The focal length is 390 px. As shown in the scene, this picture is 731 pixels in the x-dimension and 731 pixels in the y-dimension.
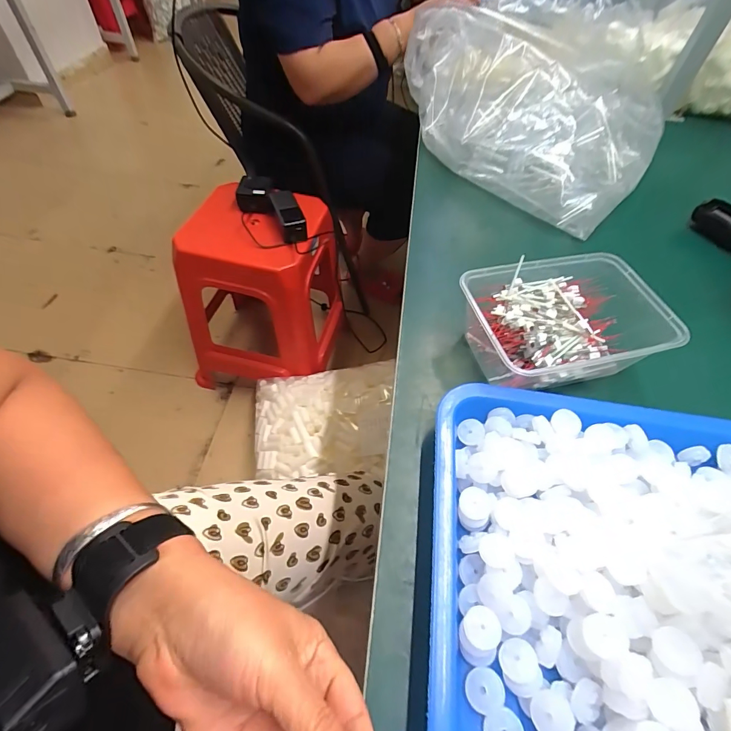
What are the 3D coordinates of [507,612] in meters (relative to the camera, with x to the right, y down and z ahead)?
(0.084, 0.147, 0.235)

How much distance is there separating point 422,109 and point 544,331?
469 millimetres

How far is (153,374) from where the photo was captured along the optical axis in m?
1.218

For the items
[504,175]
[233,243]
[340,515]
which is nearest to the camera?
[340,515]

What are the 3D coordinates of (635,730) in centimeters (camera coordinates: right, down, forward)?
(13.4, 18.1, 19.5)

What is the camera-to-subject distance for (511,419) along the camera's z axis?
312 millimetres

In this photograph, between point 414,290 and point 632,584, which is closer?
point 632,584

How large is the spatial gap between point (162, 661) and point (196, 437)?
0.991 metres

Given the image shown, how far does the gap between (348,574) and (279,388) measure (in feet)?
1.833

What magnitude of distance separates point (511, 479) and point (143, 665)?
0.238m

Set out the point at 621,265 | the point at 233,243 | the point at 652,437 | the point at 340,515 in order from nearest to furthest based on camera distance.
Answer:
1. the point at 652,437
2. the point at 621,265
3. the point at 340,515
4. the point at 233,243

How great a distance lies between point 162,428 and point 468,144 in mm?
1037

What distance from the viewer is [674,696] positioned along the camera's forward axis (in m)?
0.202

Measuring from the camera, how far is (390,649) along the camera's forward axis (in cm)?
24.0

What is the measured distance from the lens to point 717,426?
31.1 centimetres

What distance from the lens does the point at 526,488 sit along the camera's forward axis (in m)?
0.277

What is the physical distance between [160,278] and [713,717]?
1674 mm

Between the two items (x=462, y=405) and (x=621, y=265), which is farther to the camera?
(x=621, y=265)

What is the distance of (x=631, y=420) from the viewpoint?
310 mm

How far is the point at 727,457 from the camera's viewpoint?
0.306m

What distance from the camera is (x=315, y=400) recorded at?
0.928 m

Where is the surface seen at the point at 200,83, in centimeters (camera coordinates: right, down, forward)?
(-39.6, -67.7, 94.8)

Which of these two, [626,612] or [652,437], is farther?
[652,437]
